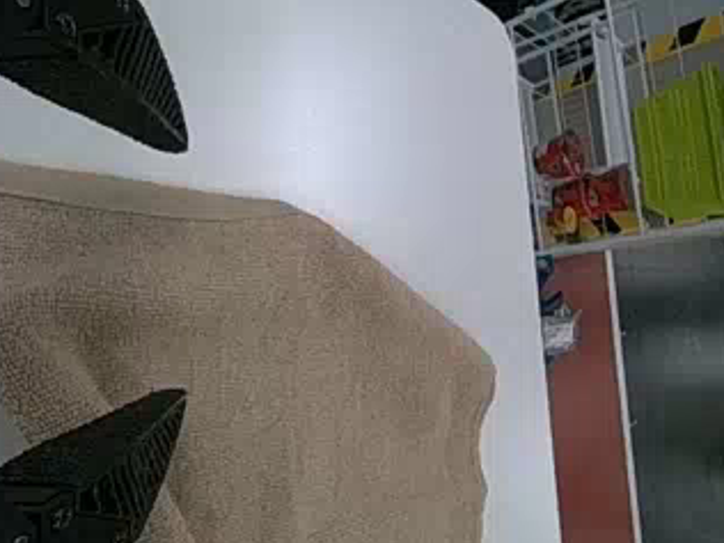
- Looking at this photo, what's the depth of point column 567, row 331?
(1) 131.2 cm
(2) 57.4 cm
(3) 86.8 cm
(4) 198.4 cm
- (4) 198.4 cm
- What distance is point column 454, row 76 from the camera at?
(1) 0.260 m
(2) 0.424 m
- (2) 0.424 m
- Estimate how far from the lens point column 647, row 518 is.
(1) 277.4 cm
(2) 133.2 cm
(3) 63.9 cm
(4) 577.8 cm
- (1) 277.4 cm
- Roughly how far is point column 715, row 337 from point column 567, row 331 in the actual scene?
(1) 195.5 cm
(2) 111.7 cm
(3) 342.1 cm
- (3) 342.1 cm
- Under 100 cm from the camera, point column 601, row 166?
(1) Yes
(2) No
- (2) No
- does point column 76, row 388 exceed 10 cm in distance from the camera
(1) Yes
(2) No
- (1) Yes
